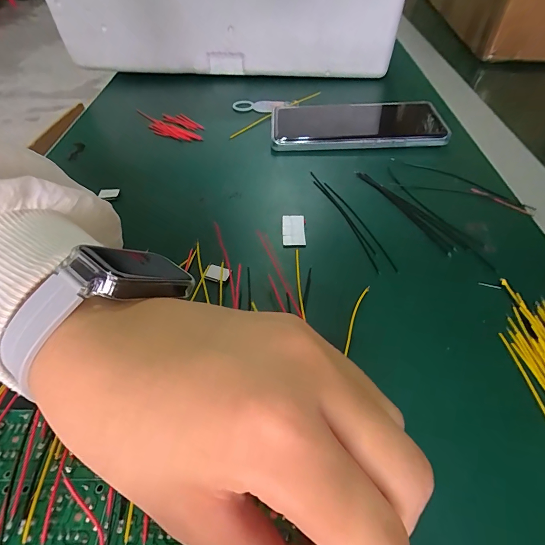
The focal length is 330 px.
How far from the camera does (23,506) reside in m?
0.120

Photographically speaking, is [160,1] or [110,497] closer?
[110,497]

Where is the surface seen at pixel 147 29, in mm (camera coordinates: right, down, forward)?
(-139, -270, 367)

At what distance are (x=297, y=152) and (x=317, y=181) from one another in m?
0.052

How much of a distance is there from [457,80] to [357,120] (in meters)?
0.151

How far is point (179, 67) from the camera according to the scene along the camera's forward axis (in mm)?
399

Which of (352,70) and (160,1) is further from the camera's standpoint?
(352,70)

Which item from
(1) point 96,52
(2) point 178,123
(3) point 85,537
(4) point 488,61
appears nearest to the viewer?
(3) point 85,537

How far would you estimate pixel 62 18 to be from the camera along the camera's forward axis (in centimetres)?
36.9

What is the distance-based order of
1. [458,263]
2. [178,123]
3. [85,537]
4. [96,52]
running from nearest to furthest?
[85,537] < [458,263] < [178,123] < [96,52]

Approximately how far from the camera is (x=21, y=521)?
0.117 m

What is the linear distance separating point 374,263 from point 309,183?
98 mm

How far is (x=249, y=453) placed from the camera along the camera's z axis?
6.9 cm

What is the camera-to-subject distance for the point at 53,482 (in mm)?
125

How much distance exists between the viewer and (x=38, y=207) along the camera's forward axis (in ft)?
0.479

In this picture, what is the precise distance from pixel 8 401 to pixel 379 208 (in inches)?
9.55

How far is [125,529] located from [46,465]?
41mm

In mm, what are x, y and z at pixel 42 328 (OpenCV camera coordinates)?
(-69, 17, 100)

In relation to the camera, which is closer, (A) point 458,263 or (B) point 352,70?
(A) point 458,263

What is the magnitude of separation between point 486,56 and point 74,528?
0.634 metres

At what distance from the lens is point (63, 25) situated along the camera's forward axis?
37.3 centimetres

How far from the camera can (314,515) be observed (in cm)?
7.2

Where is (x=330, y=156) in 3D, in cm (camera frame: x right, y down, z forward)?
(5.2, -10.4, 29.6)
